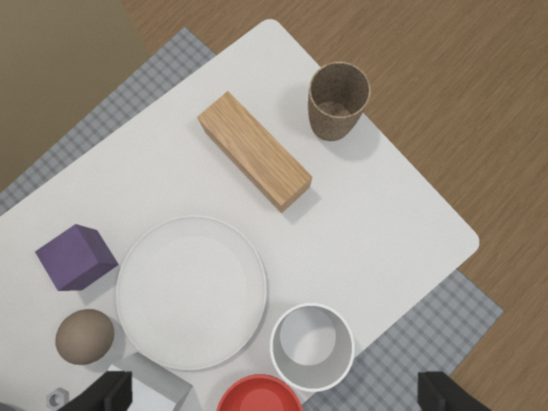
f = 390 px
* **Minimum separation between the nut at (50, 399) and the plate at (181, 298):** 9cm
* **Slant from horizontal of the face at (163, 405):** 0 degrees
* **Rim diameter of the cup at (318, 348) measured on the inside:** 7cm
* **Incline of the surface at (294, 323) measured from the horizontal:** 0 degrees
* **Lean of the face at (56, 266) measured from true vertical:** 90 degrees
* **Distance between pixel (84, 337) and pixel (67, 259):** 8cm
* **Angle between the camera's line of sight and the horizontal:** 79 degrees
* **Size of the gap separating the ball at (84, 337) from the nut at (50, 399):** 4cm
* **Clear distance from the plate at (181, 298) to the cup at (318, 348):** 2cm
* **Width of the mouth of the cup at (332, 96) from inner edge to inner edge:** 6cm
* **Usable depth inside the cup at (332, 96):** 8cm
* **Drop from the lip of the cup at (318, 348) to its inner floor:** 7cm
